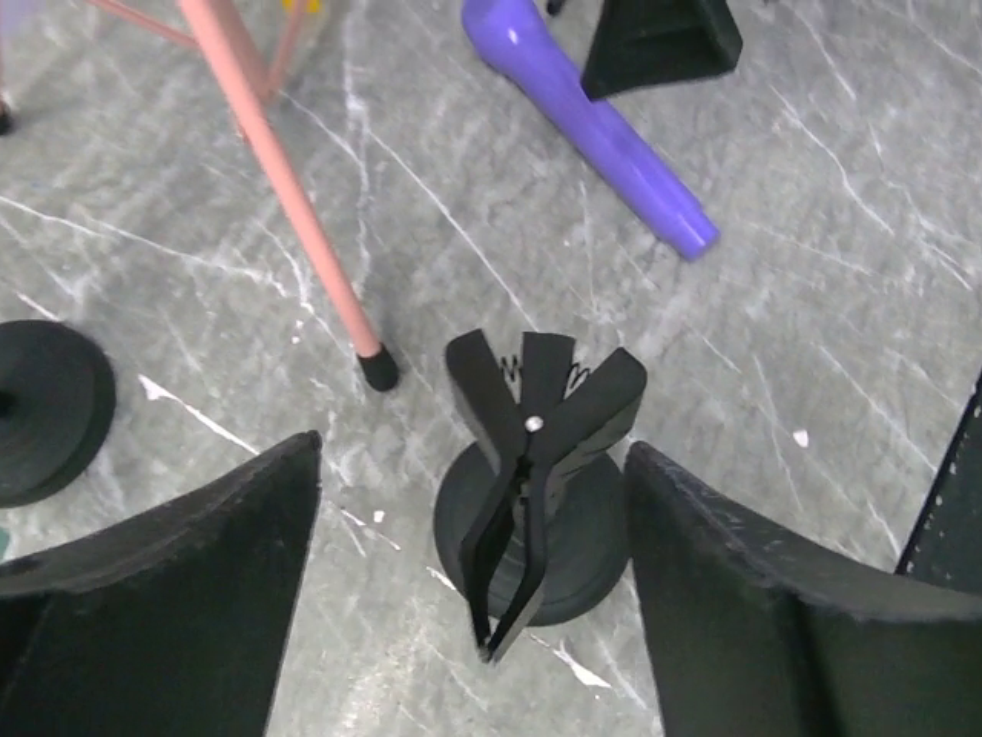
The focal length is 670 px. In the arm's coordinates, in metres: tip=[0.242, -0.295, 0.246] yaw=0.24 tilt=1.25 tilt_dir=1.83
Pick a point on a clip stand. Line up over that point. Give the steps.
Clip stand: pixel (19, 392)
Spot straight below the gripper: (476, 464)
Error right in the picture ≈ -0.290 m
Error up in the picture ≈ 0.086 m
Picture right, in the arm's axes = (cos(yaw), sin(yaw)) = (cos(0.24), sin(0.24)) = (0.971, 0.238)
Picture up, in the arm's axes = (-sin(yaw), cos(yaw)) = (-0.238, 0.971)
Move = error right · picture right + error up · picture up = -0.290 · (0.971, 0.238) + 0.086 · (-0.238, 0.971) = (-0.302, 0.014) m
Target = tip + move = (0.242, -0.295) + (-0.302, 0.014) = (-0.060, -0.281) m
Distance to move = √((-0.302)² + 0.014²) = 0.302 m
Lined up already (within 0.02 m)? 0.302 ≥ 0.02, so no
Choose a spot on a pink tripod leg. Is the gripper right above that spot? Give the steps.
Pink tripod leg: pixel (244, 103)
Spot straight below the gripper: (476, 464)
Error right in the picture ≈ -0.112 m
Error up in the picture ≈ 0.177 m
Picture right, in the arm's axes = (cos(yaw), sin(yaw)) = (cos(0.24), sin(0.24)) = (0.971, 0.238)
Picture up, in the arm's axes = (-sin(yaw), cos(yaw)) = (-0.238, 0.971)
Move = error right · picture right + error up · picture up = -0.112 · (0.971, 0.238) + 0.177 · (-0.238, 0.971) = (-0.151, 0.145) m
Target = tip + move = (0.242, -0.295) + (-0.151, 0.145) = (0.091, -0.150) m
Distance to move = √((-0.151)² + 0.145²) = 0.209 m
Lined up (within 0.02 m)? 0.209 ≥ 0.02, so no
